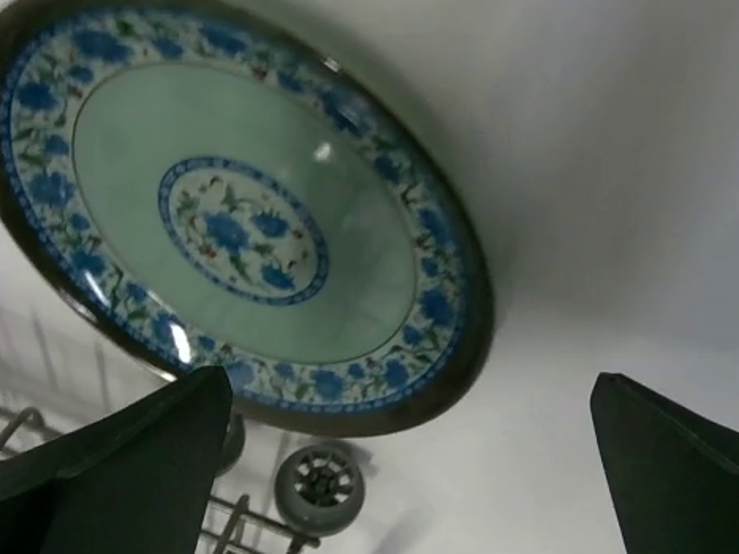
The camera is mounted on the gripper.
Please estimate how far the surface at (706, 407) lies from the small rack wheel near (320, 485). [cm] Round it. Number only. 15
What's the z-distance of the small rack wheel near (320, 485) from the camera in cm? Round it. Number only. 26
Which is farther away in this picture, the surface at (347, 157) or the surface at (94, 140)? surface at (94, 140)
